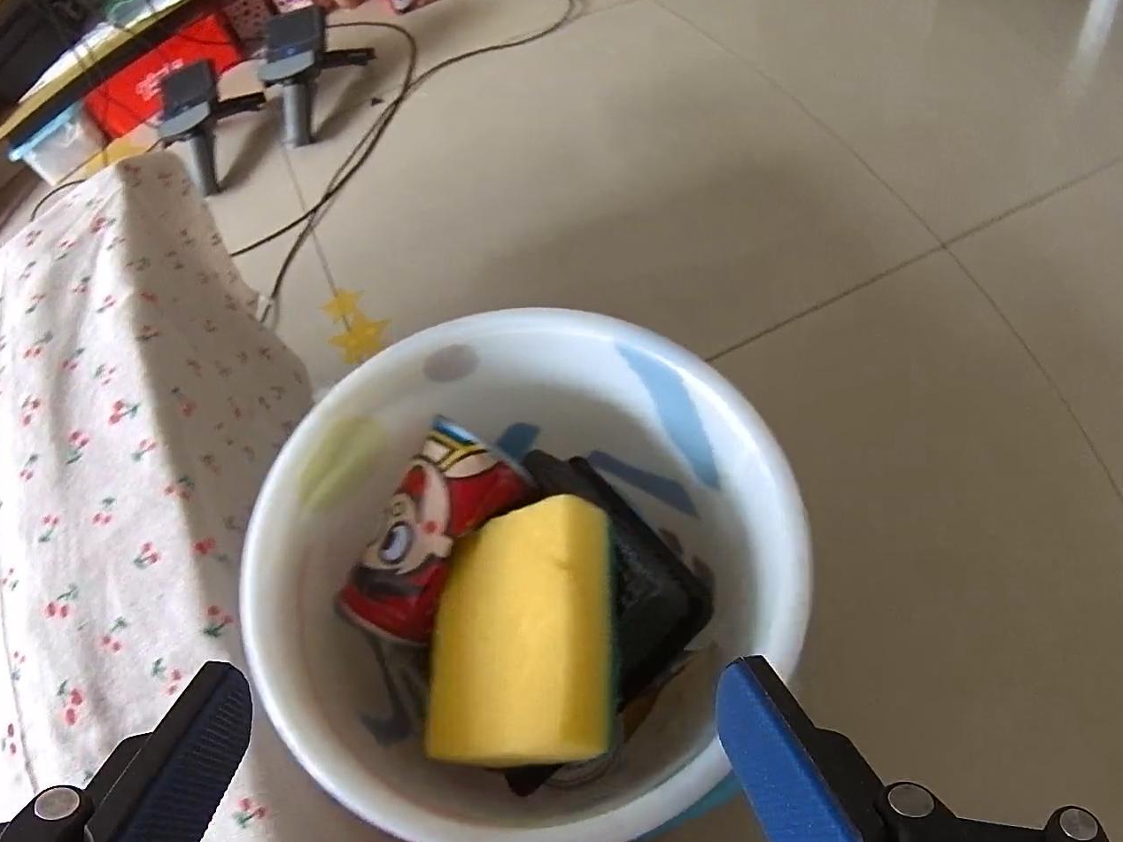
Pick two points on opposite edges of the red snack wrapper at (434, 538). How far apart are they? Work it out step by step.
Physical size ~ 8.5 cm
Endpoints: (376, 634), (490, 448)
Apparent size = sqrt((490 - 376)**2 + (634 - 448)**2) = 218 px
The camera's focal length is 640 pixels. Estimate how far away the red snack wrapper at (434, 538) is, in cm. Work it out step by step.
Distance = focal length * physical size / apparent size = 640 * 8.5 / 218 = 25.0 cm
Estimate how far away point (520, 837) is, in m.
0.17
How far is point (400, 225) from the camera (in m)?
0.69
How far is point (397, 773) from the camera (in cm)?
20.0
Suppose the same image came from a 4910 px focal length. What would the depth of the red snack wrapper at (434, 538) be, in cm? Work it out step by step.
Distance = focal length * physical size / apparent size = 4910 * 8.5 / 218 = 191.4 cm
